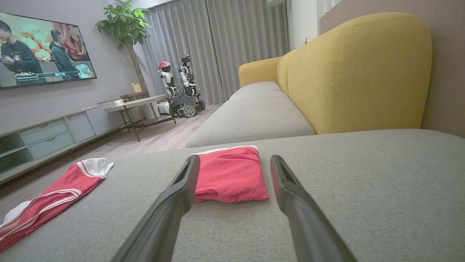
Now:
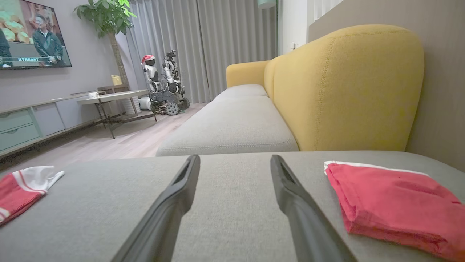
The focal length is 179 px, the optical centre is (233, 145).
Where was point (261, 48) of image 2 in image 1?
[272, 46]
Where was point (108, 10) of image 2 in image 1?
[126, 23]
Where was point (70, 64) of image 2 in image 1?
[95, 76]
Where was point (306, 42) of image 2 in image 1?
[317, 34]
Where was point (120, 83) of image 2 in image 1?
[140, 90]
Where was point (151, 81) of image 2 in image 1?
[168, 87]
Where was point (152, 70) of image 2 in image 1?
[168, 75]
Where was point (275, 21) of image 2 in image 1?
[285, 17]
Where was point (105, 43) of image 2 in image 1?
[124, 54]
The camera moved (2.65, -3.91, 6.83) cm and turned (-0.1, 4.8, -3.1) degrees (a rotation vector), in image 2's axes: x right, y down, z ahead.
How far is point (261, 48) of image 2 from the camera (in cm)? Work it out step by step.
In image 1: (272, 46)
Lens distortion: small
Without the rotation = (272, 46) rotated by (0.1, -4.8, 3.1) degrees = (262, 49)
Disparity in x = 262 - 261 = 1 px, too small to triangulate
Depth by eye ≈ 337.2 cm
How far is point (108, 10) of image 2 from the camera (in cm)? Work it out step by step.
In image 1: (126, 23)
Lens distortion: too large to triangulate
Depth by eye ≈ 263.0 cm
